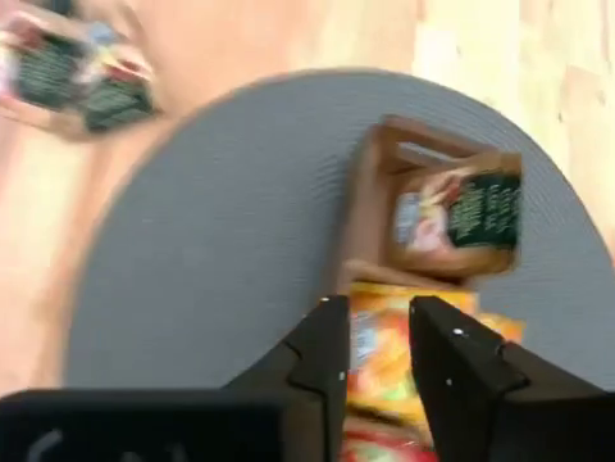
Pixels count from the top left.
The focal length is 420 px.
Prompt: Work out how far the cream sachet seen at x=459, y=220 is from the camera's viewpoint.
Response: 21.4 cm.

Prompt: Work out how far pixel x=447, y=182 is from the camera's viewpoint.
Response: 22.5 cm.

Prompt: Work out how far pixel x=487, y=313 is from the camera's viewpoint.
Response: 27.3 cm.

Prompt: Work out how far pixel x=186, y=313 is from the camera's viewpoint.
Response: 24.0 cm.

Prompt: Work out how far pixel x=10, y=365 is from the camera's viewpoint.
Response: 22.0 cm.

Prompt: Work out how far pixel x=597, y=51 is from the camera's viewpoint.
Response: 35.4 cm.

